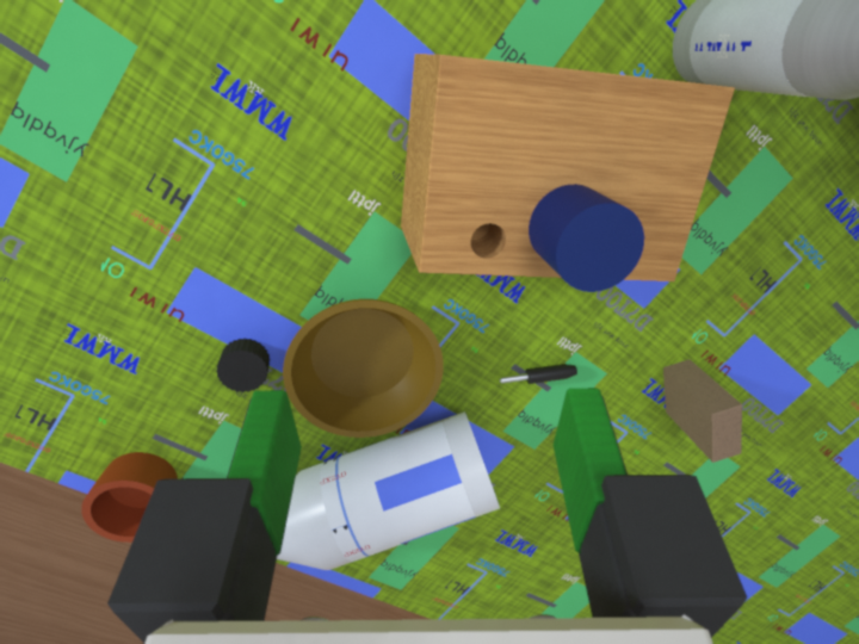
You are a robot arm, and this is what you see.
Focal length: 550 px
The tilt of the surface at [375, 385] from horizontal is 0 deg.
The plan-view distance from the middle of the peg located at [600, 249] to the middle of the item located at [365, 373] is 0.127 metres.
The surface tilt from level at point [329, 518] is 39 deg.
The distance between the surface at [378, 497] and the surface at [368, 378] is 0.068 metres.
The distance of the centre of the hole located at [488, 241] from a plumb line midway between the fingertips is 0.044 metres.
